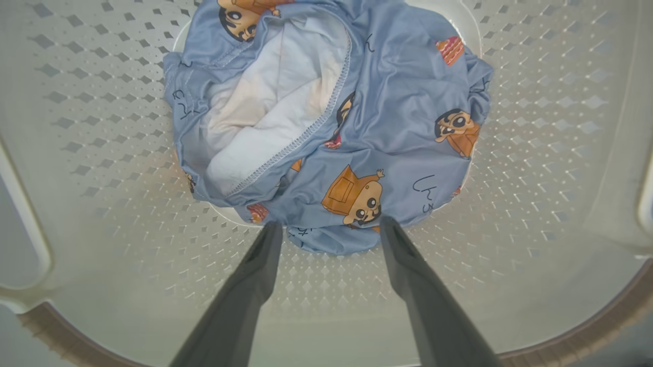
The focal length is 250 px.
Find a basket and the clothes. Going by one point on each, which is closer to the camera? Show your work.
Basket: pixel (535, 168), depth ≈ 15.5 cm
Clothes: pixel (388, 127), depth ≈ 18.4 cm
Compare the depths: 15.5 < 18.4
Answer: basket
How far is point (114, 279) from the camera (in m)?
0.135
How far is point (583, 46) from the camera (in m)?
0.115
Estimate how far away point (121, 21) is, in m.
0.135
